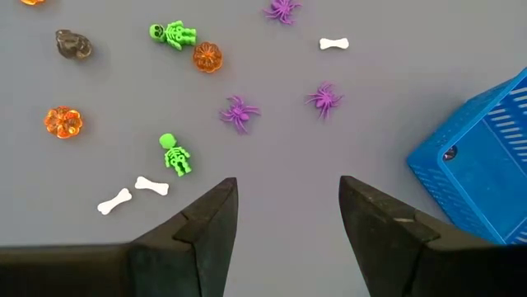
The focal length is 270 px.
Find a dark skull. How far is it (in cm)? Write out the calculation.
Pixel: (73, 44)
Edge pixels: (74, 33), (74, 58)
Apparent size = 58 − 33 = 25 px
Physical size ≈ 1.8 cm
Depth = focal length × physical size ÷ apparent size = 270 × 1.8 ÷ 25 = 19.4 cm
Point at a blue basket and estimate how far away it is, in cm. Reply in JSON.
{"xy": [486, 157], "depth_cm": 25.0}
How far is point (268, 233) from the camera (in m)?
0.22
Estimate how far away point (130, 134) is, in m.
0.21
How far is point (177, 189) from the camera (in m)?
0.21
